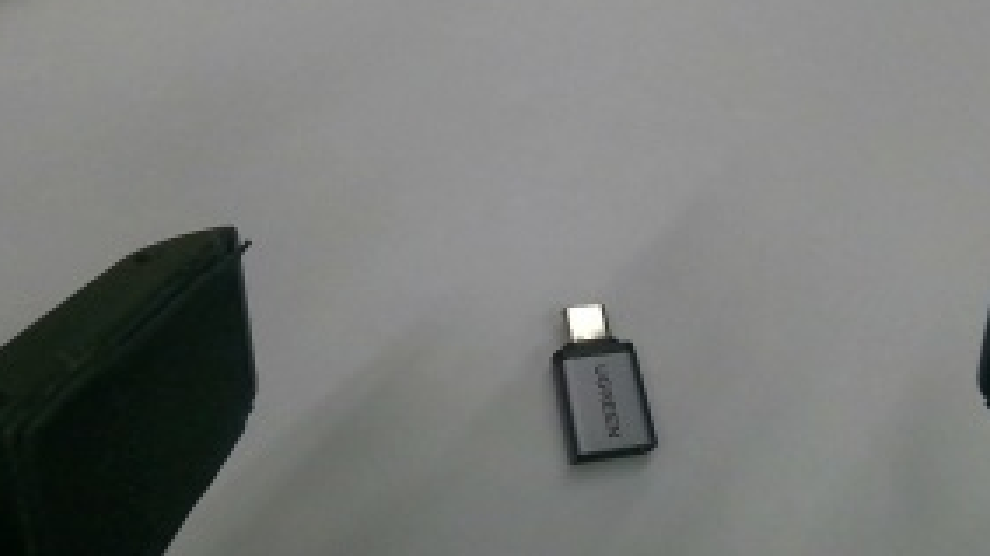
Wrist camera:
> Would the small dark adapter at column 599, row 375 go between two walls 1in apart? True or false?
true
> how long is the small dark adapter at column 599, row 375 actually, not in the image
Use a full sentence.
The physical length of the small dark adapter at column 599, row 375 comes to roughly 1.1in.
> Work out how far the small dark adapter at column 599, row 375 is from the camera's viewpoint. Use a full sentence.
Seen from the camera, the small dark adapter at column 599, row 375 lies at a depth of 5.1in.
